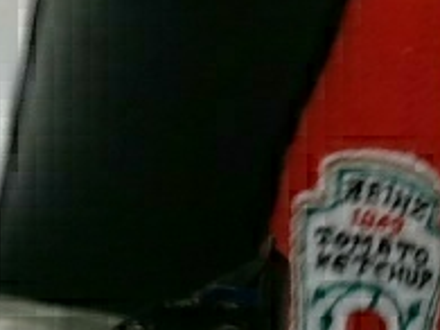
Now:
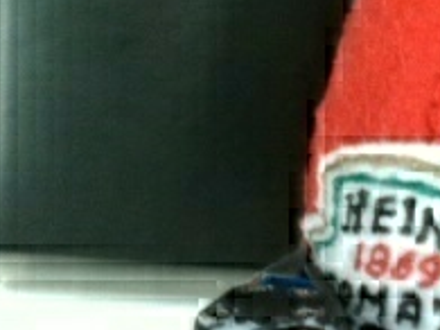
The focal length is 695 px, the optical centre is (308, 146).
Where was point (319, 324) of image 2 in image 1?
on the gripper
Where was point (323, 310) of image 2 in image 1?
on the gripper
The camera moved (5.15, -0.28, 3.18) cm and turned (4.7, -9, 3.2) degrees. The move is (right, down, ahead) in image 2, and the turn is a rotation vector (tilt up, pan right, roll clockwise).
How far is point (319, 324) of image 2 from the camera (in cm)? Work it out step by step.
Same point in image 1: it moves with the camera, so can't triangulate
Depth ~ 11.6 cm
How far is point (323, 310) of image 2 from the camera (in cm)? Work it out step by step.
Same point in image 1: it moves with the camera, so can't triangulate
Depth ~ 12.2 cm
